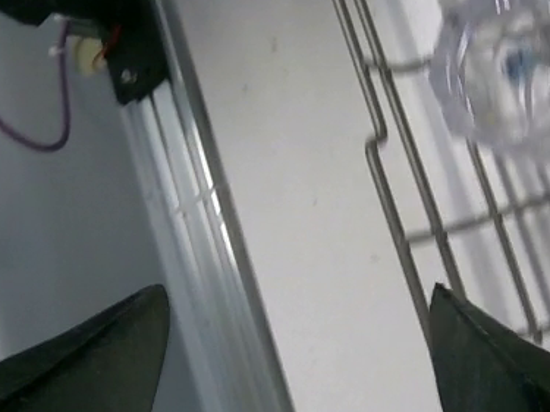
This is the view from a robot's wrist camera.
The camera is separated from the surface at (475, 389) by 96 millimetres.
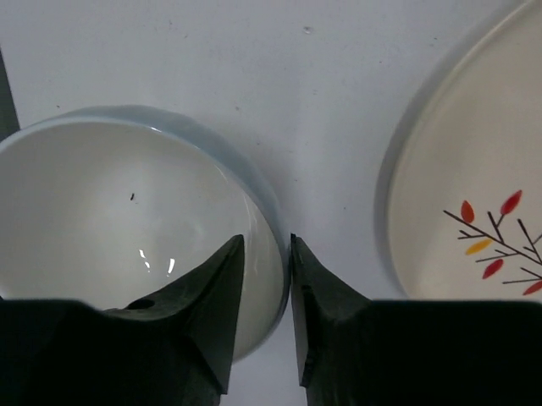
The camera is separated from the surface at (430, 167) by 152 millimetres.
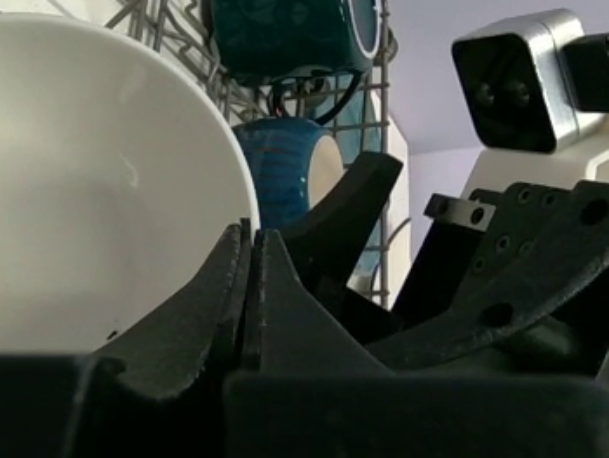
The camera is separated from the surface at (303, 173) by 375 millimetres.
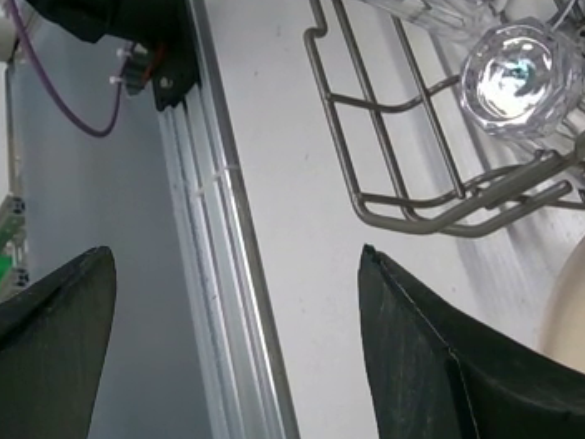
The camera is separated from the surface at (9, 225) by 1000 millimetres.
